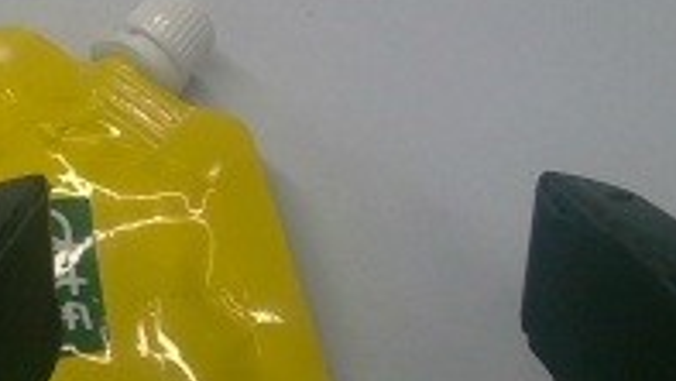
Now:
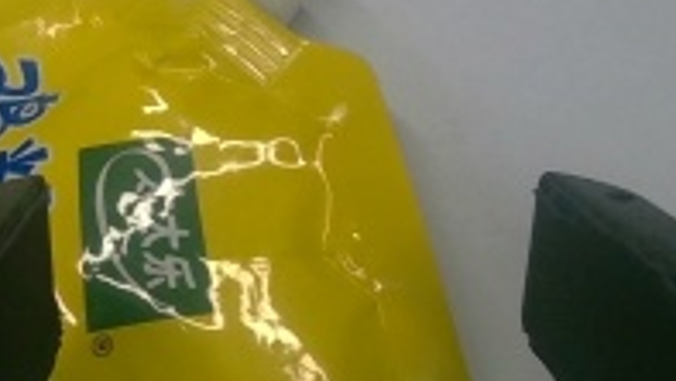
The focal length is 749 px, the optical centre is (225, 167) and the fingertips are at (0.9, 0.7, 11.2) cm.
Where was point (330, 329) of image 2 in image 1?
[212, 359]
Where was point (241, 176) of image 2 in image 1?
[135, 229]
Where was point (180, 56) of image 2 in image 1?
[82, 125]
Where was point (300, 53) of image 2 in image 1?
[187, 119]
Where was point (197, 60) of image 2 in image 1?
[98, 128]
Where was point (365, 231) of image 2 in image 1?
[243, 273]
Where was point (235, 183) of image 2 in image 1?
[129, 235]
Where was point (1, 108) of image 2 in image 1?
out of view
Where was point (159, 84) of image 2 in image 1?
[63, 150]
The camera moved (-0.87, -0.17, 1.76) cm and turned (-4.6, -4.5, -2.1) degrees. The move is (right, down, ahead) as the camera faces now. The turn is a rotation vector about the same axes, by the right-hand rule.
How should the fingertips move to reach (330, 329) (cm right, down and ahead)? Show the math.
Same point in image 1: (212, 359)
Lens distortion: small
Without the rotation = (212, 359) rotated by (4.6, 4.5, 2.1) degrees = (265, 297)
Shift in x = 265 − 330 = -65 px
Pixels from centre = 265 − 225 = 40 px
Depth = (focal length × move right − pixels from centre × move ahead) / shift = (749 × (-0.87) − 40 × 1.76) / (-65) = (-651.63 − 70.4) / (-65) = -722.03 / (-65) = 11.1 cm
Right of the camera = (x − centre x) × depth / focal length = (330 − 225) × 11.1 / 749 = 1.6 cm
Down from the camera = (y − centre y) × depth / focal length = (329 − 167) × 11.1 / 749 = 2.4 cm
Offset = (right, down, depth) − fingertips = (1.6, 2.4, 11.1) − (0.9, 0.7, 11.2) = (0.7, 1.7, -0.1) cm
Would the fingertips close on that exact spot? maybe
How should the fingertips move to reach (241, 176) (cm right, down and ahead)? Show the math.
Same point in image 1: (135, 229)
Lens distortion: small
Without the rotation = (135, 229) rotated by (4.6, 4.5, 2.1) degrees = (193, 166)
Shift in x = 193 − 241 = -48 px
Pixels from centre = 193 − 225 = -32 px
Depth = (focal length × move right − pixels from centre × move ahead) / shift = (749 × (-0.87) − (-32) × 1.76) / (-48) = (-651.63 − (-56.32)) / (-48) = -595.31 / (-48) = 12.4 cm
Right of the camera = (x − centre x) × depth / focal length = (241 − 225) × 12.4 / 749 = 0.3 cm
Down from the camera = (y − centre y) × depth / focal length = (176 − 167) × 12.4 / 749 = 0.1 cm
Offset = (right, down, depth) − fingertips = (0.3, 0.1, 12.4) − (0.9, 0.7, 11.2) = (-0.6, -0.6, 1.2) cm
Would the fingertips close on that exact spot? maybe
